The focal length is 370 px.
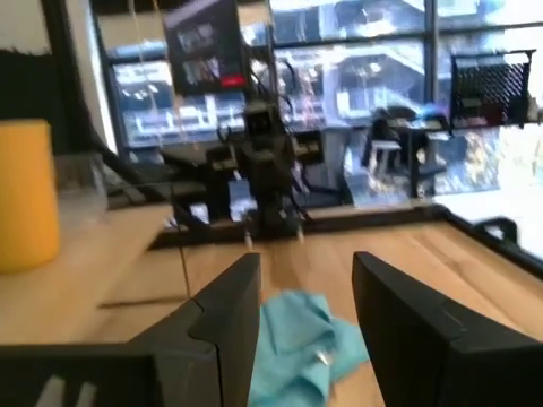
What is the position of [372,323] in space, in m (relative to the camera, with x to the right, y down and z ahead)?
(0.025, 0.030, 0.090)

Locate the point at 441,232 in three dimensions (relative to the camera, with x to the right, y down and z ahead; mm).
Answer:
(336, 57, 722)

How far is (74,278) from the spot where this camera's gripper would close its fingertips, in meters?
0.256

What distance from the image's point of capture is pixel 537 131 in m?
3.756

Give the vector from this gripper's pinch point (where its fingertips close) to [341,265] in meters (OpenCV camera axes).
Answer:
(0.106, 0.086, 0.516)

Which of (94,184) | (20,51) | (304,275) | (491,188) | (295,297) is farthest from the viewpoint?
(491,188)

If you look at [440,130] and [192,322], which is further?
[440,130]

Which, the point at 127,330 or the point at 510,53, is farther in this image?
the point at 510,53

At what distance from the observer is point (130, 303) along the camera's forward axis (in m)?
0.558

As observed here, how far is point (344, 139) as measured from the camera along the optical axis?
2.983m

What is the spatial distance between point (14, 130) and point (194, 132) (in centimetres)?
355.7

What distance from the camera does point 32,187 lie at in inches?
12.30

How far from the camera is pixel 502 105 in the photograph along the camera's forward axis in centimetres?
226.1

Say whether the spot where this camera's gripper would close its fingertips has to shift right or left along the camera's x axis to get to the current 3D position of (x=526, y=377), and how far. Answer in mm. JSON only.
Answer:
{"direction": "right", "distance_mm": 18}

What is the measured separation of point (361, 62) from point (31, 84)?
9.980 feet

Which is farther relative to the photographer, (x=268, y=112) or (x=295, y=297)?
(x=268, y=112)

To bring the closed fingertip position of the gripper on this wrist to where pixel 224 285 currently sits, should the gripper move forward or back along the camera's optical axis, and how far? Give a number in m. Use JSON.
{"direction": "back", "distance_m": 0.027}

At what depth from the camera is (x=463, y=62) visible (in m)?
2.176

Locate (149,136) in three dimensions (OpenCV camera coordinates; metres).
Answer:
(-1.244, -0.688, 3.787)

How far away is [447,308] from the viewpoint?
6.9 cm

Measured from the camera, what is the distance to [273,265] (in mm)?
651

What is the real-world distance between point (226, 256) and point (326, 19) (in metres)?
3.524

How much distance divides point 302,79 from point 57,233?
3.678 m

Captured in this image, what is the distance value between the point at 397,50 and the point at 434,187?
4.840ft

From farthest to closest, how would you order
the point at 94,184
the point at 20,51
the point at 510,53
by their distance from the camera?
the point at 20,51, the point at 510,53, the point at 94,184

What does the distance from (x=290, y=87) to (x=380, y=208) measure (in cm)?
312.2

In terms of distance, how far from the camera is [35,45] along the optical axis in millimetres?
3340
